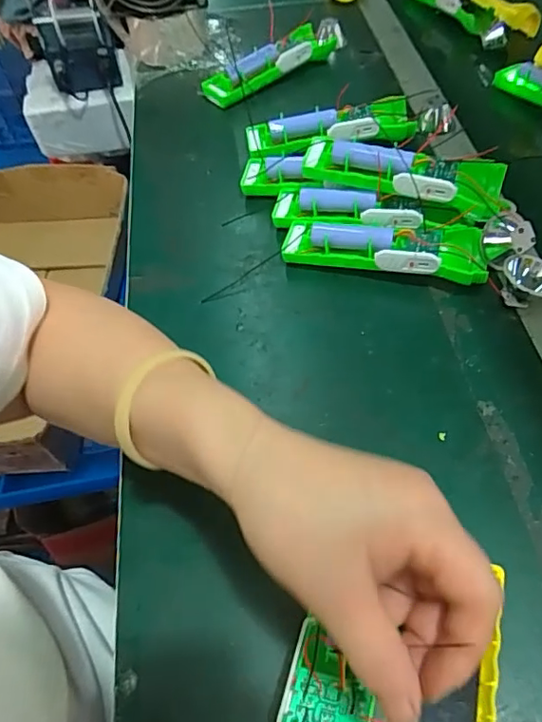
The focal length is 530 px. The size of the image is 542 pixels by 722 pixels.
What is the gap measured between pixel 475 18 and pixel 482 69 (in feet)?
0.188

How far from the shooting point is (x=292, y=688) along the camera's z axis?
0.783ft

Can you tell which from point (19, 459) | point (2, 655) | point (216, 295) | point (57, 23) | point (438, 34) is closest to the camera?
point (2, 655)

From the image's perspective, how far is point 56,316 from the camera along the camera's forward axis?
29.8 centimetres

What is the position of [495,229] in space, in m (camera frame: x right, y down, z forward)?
(0.177, -0.103, 0.408)

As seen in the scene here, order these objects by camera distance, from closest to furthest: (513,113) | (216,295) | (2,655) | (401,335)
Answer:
(2,655) < (401,335) < (216,295) < (513,113)

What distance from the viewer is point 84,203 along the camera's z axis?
0.795m

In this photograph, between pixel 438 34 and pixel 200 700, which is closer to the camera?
pixel 200 700

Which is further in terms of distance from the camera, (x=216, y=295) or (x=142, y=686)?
(x=216, y=295)

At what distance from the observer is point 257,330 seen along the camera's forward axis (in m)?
0.411

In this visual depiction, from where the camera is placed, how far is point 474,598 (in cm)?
17.4

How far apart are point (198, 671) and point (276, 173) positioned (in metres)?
0.396

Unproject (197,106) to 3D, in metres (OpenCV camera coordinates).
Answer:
(-0.078, -0.282, 0.625)

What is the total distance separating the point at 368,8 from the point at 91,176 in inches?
17.14

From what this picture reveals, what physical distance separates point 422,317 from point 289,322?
0.335 feet

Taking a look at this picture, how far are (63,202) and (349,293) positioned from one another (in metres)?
0.537

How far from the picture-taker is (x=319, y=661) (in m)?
0.243

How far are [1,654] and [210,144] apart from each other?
500mm

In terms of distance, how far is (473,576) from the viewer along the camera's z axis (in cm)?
17.4

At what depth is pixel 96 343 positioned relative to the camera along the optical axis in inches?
11.06

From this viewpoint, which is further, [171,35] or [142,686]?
[171,35]

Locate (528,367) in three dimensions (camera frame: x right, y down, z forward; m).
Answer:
(0.185, 0.005, 0.363)

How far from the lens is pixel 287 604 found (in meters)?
0.284
